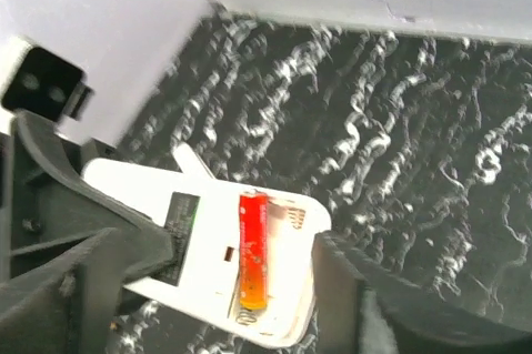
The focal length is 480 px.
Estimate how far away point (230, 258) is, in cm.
17.8
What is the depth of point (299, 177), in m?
0.638
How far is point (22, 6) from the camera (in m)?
0.668
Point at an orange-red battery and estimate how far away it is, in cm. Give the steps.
Location: (254, 201)
Edge pixels: (253, 192), (253, 310)
Apparent size = 310 - 192 = 118 px
True size ≈ 4.1 cm
Depth = focal length · true size / apparent size = 480 · 4.1 / 118 = 16.7 cm
